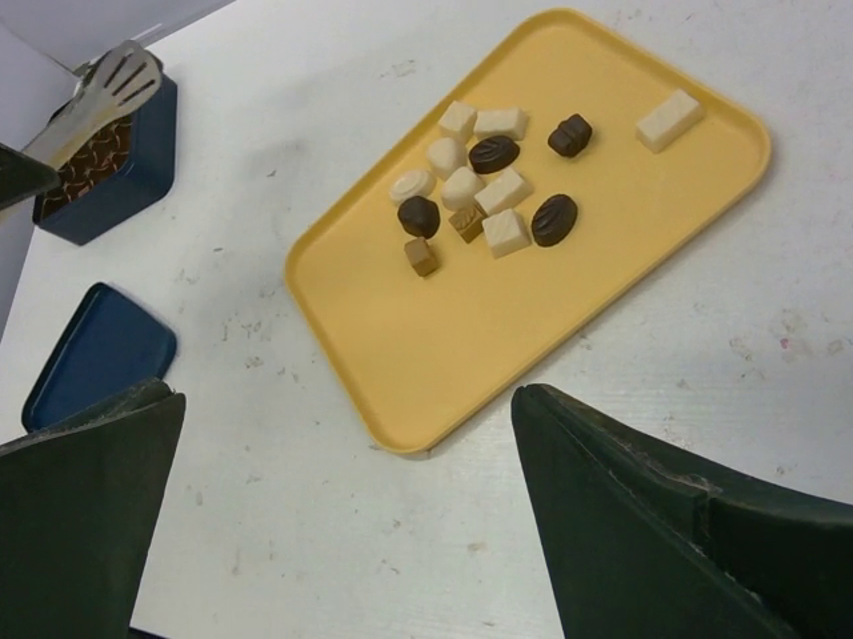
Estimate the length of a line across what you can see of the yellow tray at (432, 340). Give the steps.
Physical span ≈ 30.9 cm
Edges: (327, 356), (679, 72)
Span in the image = sqrt((679 - 327)^2 + (356 - 72)^2) = 452 px
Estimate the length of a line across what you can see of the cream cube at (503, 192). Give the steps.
Physical span ≈ 3.5 cm
Edges: (482, 211), (522, 177)
Span in the image = sqrt((522 - 482)^2 + (211 - 177)^2) = 52 px
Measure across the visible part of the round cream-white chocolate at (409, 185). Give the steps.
Physical span ≈ 3.6 cm
Edges: (389, 191), (433, 179)
Span in the image = sqrt((433 - 389)^2 + (191 - 179)^2) = 46 px
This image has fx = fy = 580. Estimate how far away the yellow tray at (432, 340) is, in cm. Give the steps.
Distance from the camera = focal length * physical span / span in the image = 580 * 30.9 / 452 = 39.7 cm
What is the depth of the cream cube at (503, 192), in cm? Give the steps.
Distance from the camera = focal length * physical span / span in the image = 580 * 3.5 / 52 = 39.0 cm
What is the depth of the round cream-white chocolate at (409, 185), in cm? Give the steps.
Distance from the camera = focal length * physical span / span in the image = 580 * 3.6 / 46 = 45.4 cm
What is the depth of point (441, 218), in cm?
44.1
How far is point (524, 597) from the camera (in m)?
0.328
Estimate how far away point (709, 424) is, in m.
0.306
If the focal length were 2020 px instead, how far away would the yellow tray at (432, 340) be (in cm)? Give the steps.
Distance from the camera = focal length * physical span / span in the image = 2020 * 30.9 / 452 = 138.1 cm
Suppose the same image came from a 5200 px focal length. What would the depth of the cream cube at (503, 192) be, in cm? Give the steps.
Distance from the camera = focal length * physical span / span in the image = 5200 * 3.5 / 52 = 350.0 cm
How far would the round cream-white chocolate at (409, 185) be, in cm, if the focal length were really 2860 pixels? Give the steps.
Distance from the camera = focal length * physical span / span in the image = 2860 * 3.6 / 46 = 223.8 cm
